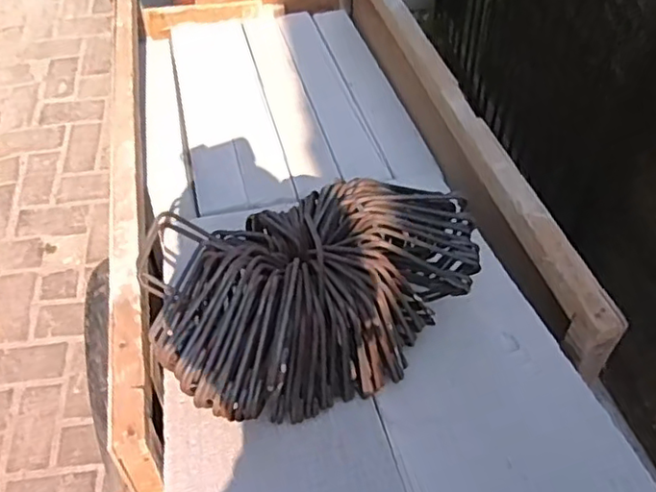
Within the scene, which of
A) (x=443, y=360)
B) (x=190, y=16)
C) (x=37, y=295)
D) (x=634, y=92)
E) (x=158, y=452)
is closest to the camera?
(x=158, y=452)

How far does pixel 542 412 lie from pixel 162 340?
1.146 feet

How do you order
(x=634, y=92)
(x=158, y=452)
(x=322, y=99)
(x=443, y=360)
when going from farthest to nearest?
(x=322, y=99)
(x=634, y=92)
(x=443, y=360)
(x=158, y=452)

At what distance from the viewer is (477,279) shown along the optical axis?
0.713m

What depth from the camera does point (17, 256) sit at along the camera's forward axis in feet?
5.304

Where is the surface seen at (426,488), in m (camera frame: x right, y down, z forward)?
(0.082, 0.201, 0.514)

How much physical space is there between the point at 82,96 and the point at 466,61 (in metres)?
1.170

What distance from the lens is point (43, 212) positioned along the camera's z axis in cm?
169.6

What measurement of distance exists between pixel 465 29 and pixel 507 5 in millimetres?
260

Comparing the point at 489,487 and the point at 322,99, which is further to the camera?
the point at 322,99

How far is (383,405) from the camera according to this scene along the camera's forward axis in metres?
0.585

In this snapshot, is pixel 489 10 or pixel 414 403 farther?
pixel 489 10

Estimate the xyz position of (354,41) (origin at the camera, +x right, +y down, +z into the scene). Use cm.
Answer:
(5.3, -40.8, 123.9)

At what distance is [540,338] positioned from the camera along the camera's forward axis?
64.0 cm

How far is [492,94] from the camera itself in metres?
1.406

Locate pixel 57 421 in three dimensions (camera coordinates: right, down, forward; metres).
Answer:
(-0.610, 0.395, 1.396)

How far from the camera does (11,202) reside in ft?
5.620

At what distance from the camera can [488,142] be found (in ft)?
2.552

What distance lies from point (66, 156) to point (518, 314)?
1.514m

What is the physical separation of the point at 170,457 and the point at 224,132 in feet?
2.047

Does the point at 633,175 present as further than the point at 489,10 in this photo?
No

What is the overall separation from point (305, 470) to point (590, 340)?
0.301 m

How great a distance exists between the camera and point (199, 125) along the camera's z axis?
1050mm
